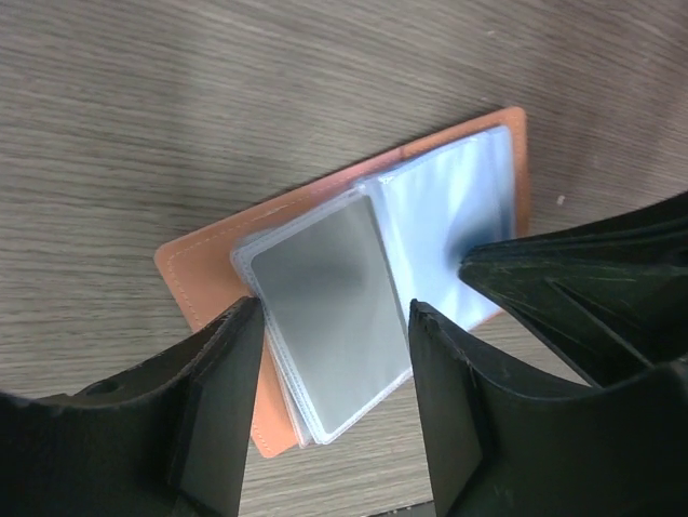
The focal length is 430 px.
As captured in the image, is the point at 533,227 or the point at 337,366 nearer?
the point at 337,366

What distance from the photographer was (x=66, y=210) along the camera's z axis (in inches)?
5.09

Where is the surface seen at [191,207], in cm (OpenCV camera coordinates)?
(-5.2, -1.7, 14.5)

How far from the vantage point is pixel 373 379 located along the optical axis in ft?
0.62

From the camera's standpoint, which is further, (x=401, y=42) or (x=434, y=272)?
(x=434, y=272)

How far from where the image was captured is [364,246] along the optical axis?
171 millimetres

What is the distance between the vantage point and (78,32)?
0.12 m

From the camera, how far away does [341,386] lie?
0.18 metres

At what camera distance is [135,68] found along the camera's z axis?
0.13 metres

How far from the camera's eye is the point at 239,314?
128 mm

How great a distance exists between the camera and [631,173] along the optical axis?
0.24 meters

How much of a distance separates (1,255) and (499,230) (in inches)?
7.58

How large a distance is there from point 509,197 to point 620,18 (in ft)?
0.34

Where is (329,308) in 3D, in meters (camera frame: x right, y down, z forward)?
(-0.006, 0.020, 0.171)

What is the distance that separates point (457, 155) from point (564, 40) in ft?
0.26

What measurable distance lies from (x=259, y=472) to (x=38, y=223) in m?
0.14

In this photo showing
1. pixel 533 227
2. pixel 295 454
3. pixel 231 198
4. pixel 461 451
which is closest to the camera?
pixel 461 451

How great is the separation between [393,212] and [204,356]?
0.10m

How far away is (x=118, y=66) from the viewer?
4.89 inches

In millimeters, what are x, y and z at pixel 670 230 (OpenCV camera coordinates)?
(113, -10, 145)

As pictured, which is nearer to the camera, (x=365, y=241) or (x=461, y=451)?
(x=461, y=451)

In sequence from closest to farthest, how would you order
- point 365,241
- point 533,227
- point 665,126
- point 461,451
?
1. point 461,451
2. point 365,241
3. point 533,227
4. point 665,126

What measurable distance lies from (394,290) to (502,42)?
4.50 inches
